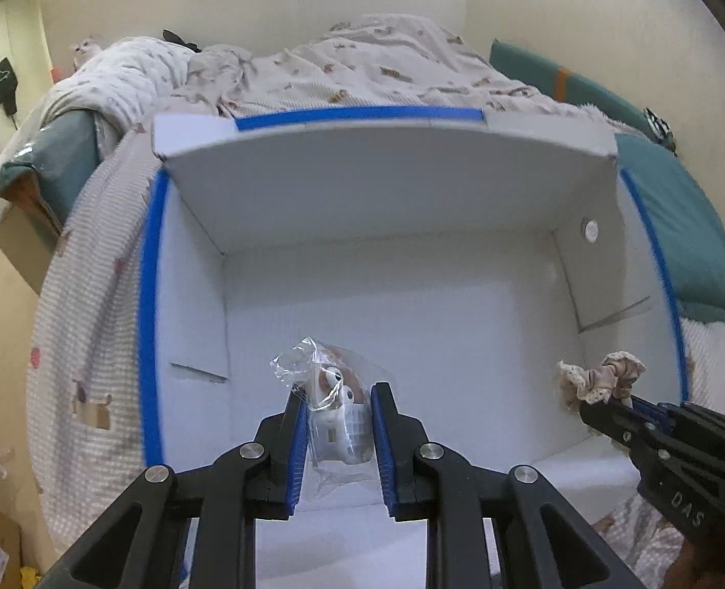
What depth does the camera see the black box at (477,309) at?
I can't spot any black box.

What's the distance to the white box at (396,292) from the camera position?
About 0.254 m.

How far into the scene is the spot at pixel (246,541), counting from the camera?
About 0.046 m.

